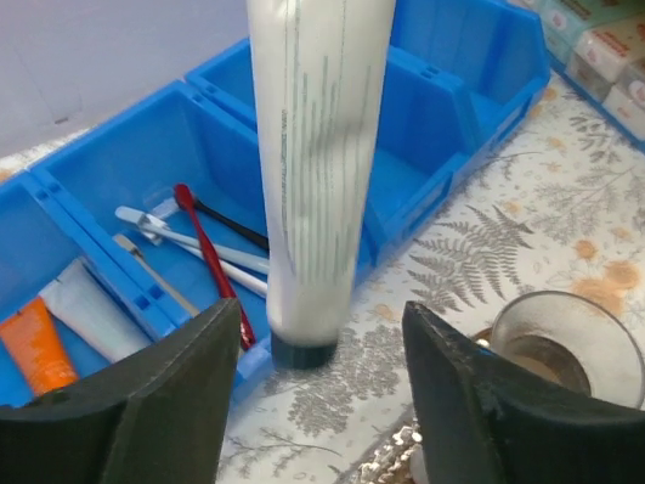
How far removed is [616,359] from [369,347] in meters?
0.19

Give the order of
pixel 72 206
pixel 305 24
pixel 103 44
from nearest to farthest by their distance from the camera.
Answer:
pixel 305 24 < pixel 72 206 < pixel 103 44

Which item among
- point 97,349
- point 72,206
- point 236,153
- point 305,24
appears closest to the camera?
point 305,24

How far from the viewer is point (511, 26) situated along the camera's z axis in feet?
1.66

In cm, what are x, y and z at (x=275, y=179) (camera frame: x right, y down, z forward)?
(-1.5, -1.9, 14.8)

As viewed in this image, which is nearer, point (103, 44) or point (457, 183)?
point (457, 183)

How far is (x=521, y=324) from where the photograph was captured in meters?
0.29

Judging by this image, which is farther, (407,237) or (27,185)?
(407,237)

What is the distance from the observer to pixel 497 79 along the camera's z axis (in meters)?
0.56

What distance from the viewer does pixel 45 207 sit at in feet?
1.17

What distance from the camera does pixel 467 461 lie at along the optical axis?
8.2 centimetres

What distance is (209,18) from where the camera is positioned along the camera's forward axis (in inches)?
22.98

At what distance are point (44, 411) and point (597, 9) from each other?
69.4 cm

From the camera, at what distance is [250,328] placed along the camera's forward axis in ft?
1.33

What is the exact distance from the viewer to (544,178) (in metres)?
0.51

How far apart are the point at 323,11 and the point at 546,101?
54.6 cm

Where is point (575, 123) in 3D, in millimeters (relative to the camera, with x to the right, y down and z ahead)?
(298, -140, 559)

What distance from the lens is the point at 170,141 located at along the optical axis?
458 mm

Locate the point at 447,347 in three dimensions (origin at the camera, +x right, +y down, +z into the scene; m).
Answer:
(0.027, 0.022, 0.101)

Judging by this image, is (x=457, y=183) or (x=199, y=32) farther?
(x=199, y=32)

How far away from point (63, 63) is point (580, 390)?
0.59 m

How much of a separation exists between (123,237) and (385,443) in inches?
11.72

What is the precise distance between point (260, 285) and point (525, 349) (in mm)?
224
